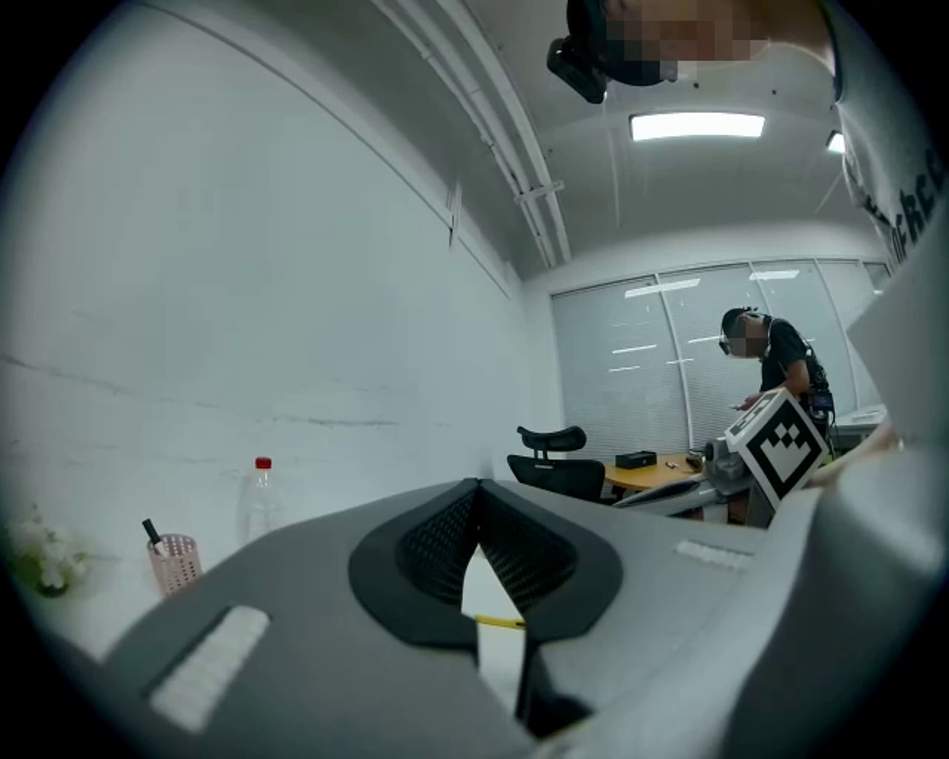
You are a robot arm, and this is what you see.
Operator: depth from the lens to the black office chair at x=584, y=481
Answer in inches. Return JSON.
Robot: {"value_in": 35.1}
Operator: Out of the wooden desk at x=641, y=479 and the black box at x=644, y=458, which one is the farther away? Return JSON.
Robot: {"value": "black box"}
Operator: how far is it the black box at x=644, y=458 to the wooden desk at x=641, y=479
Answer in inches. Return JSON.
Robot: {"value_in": 12.0}
